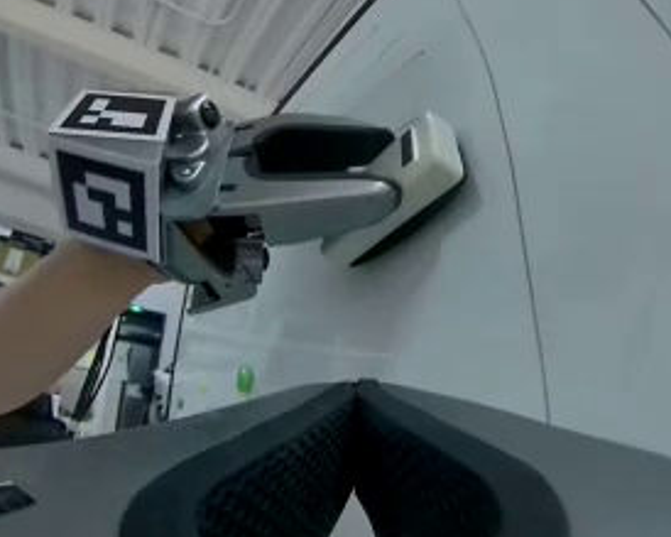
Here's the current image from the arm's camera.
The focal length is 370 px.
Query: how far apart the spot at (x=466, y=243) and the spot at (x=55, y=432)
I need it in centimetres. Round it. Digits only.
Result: 320
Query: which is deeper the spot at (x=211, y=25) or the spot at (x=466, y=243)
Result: spot at (x=211, y=25)
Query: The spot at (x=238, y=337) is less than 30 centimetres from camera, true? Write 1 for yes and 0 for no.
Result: 0
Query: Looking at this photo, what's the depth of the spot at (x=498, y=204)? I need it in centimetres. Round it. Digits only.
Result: 19
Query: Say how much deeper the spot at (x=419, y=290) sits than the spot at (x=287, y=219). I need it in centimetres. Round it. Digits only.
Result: 4
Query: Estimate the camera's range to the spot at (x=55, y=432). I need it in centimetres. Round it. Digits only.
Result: 231
